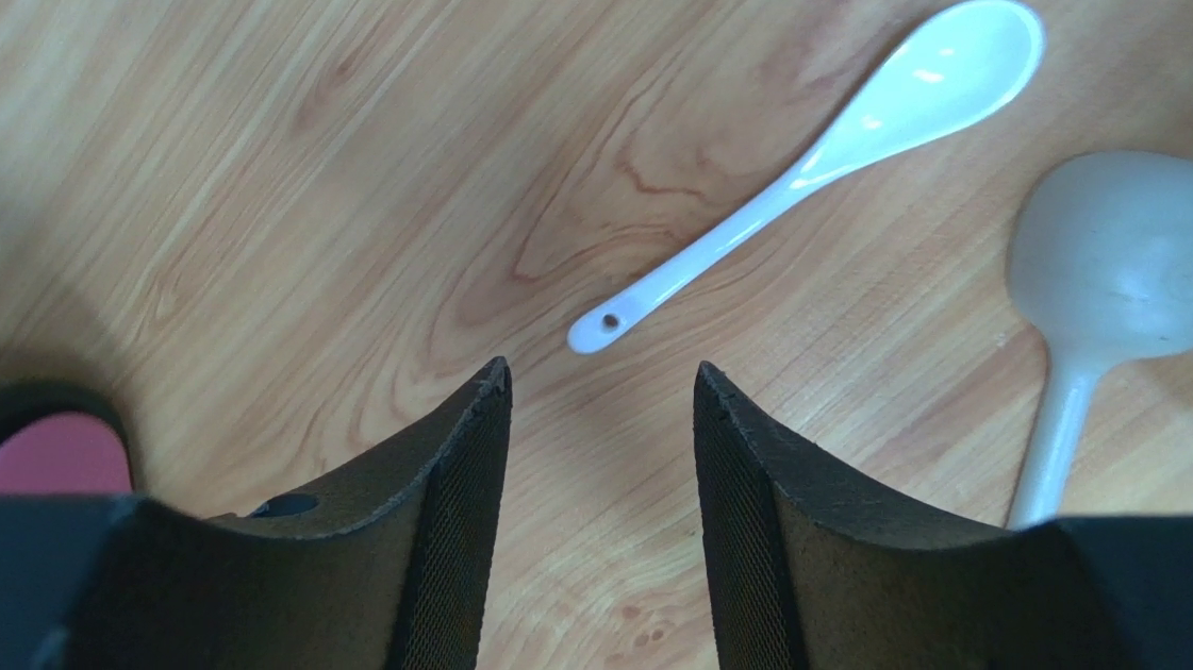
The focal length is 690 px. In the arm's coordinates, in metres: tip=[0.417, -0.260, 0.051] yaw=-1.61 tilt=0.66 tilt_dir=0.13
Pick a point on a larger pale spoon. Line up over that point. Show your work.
Larger pale spoon: at (1129, 255)
Where the gripper would land: (619, 336)
Gap right in the image ≈ 0.109 m
Gap up in the image ≈ 0.029 m
Image right, in the arm's axes = (cos(yaw), sin(yaw)) = (cos(-1.61), sin(-1.61)) = (-0.039, -0.999)
Image up, in the arm's axes = (-sin(yaw), cos(yaw)) = (0.999, -0.039)
Move = gap right * image right + gap up * image up = 0.109 * (-0.039, -0.999) + 0.029 * (0.999, -0.039) = (0.025, -0.110) m
New position = tip + move = (0.417, -0.260) + (0.025, -0.110) = (0.442, -0.370) m
Length of the move = sqrt(0.025^2 + (-0.110)^2) = 0.113 m
Lined up before moving (within 0.02 m)? 0.113 >= 0.02, so no
